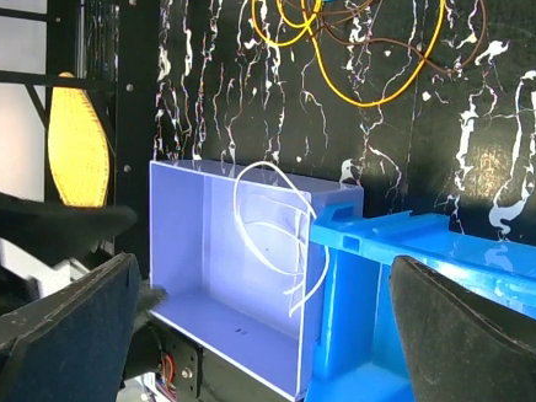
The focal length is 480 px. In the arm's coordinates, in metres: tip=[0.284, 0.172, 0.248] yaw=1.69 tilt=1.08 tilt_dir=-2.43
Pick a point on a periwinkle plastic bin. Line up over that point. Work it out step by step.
Periwinkle plastic bin: at (228, 303)
Where the gripper would land: (530, 215)
Error right in the image ≈ -0.313 m
Error up in the image ≈ -0.115 m
Image right, in the arm's axes = (cos(yaw), sin(yaw)) = (cos(1.69), sin(1.69)) = (-0.119, 0.993)
Image up, in the arm's axes = (-sin(yaw), cos(yaw)) = (-0.993, -0.119)
Move = error right × image right + error up × image up = -0.313 × (-0.119, 0.993) + (-0.115) × (-0.993, -0.119) = (0.151, -0.297) m
New position = tip + move = (0.284, 0.172) + (0.151, -0.297) = (0.435, -0.125) m
Length of the move = √(0.151² + (-0.297)²) = 0.333 m
Lined up already (within 0.02 m)? 0.333 ≥ 0.02, so no
